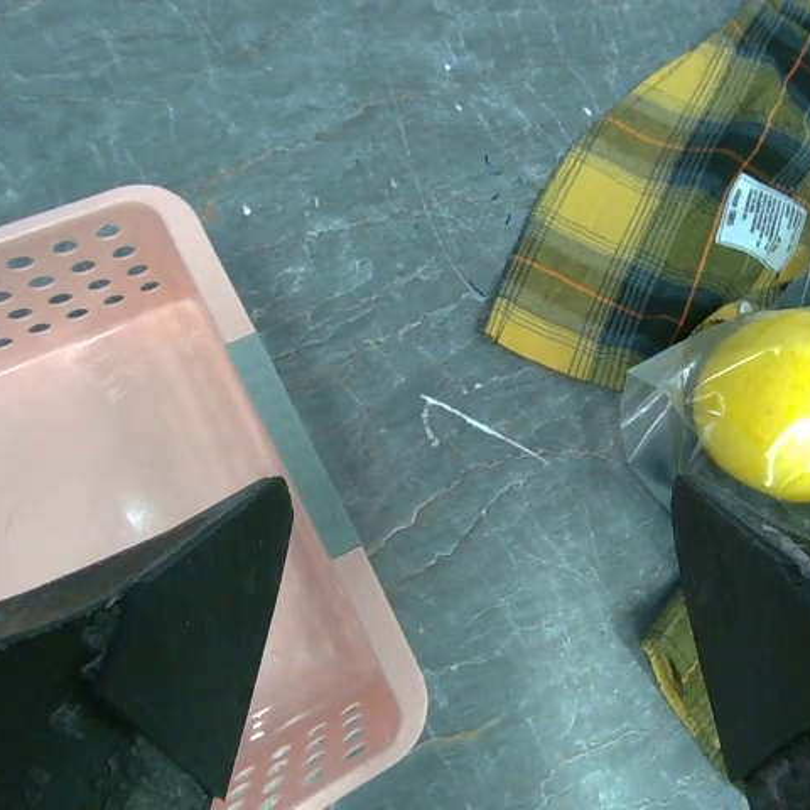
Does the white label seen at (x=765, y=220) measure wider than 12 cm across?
no
